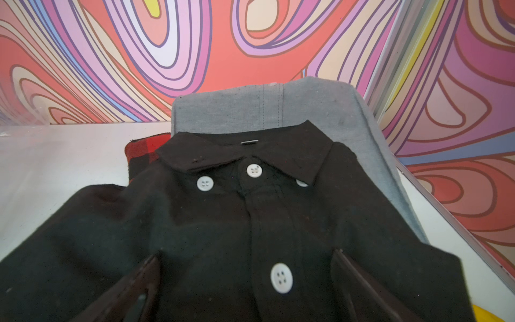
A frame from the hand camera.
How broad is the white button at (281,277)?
11 mm
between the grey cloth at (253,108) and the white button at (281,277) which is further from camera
the grey cloth
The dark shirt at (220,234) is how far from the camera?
104 mm
